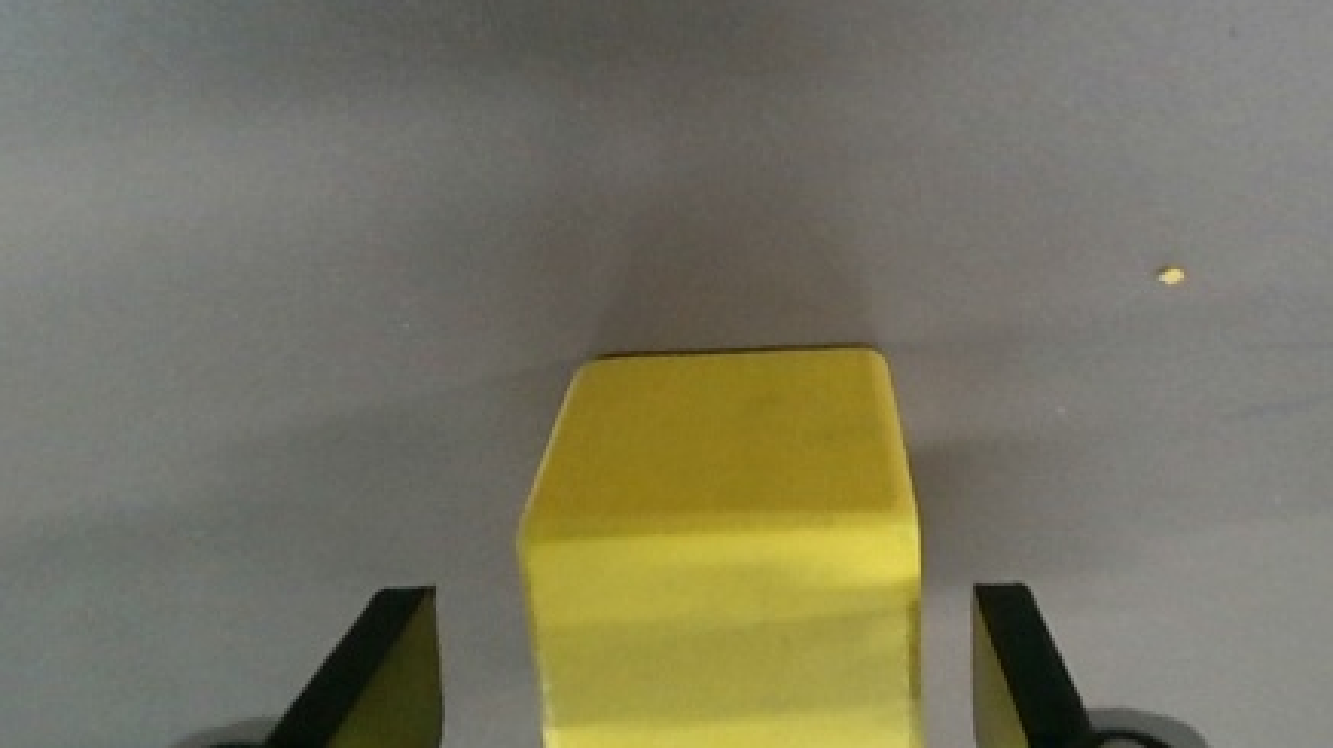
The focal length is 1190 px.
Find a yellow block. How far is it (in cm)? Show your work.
Pixel: (718, 538)
Opposite edges: (527, 603), (920, 588)
Apparent span = √((920 − 527)² + (603 − 588)²) = 393 px
Physical span ≈ 5.1 cm
Depth = focal length × physical span ÷ apparent span = 1190 × 5.1 ÷ 393 = 15.4 cm
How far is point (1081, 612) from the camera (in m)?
0.208
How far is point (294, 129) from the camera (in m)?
0.181
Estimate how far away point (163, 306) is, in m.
0.190
